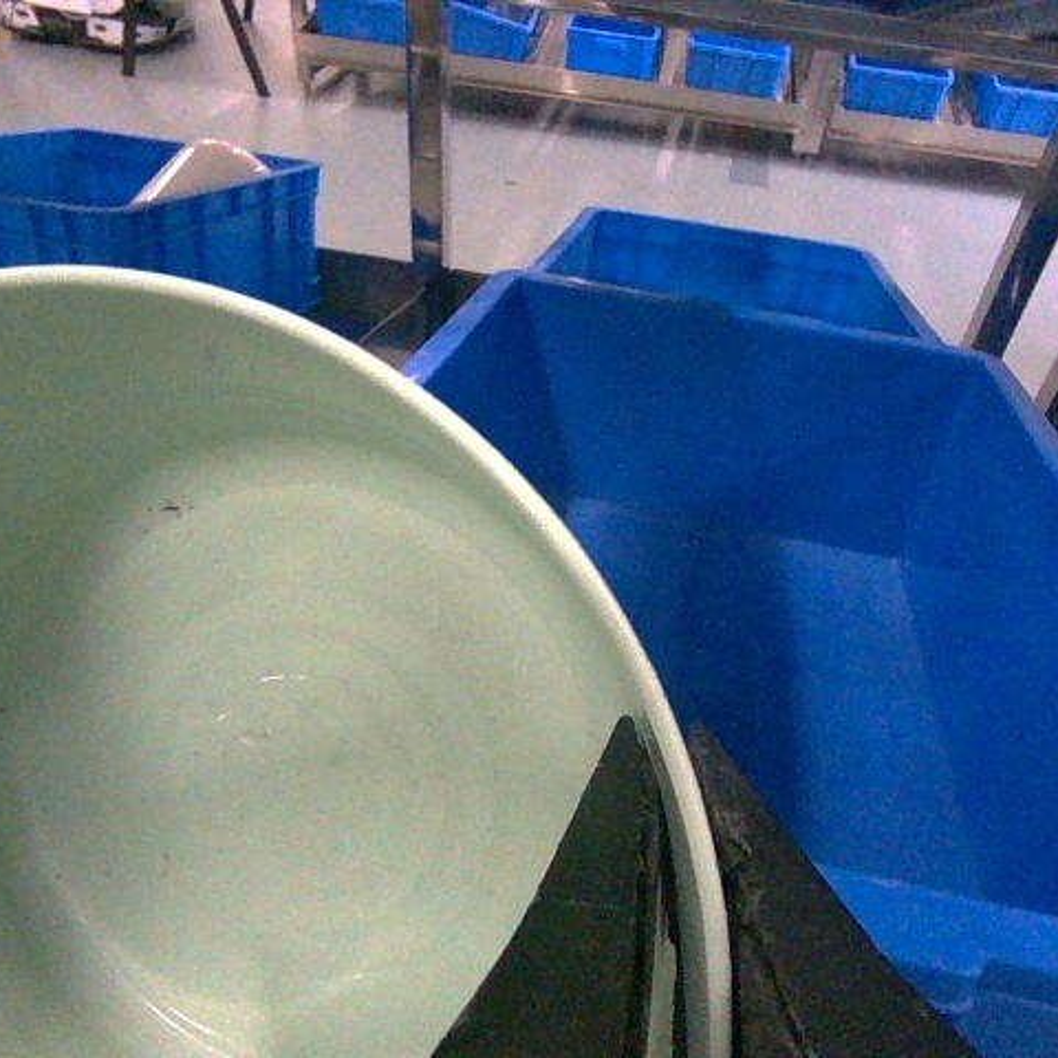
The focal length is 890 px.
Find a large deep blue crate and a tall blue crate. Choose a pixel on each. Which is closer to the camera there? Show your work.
Large deep blue crate: at (796, 276), depth ≈ 100.2 cm
Tall blue crate: at (190, 236), depth ≈ 79.4 cm
Comparison: 79.4 < 100.2
Answer: tall blue crate
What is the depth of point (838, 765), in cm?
49.8
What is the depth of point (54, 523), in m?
0.111
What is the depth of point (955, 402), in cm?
61.1
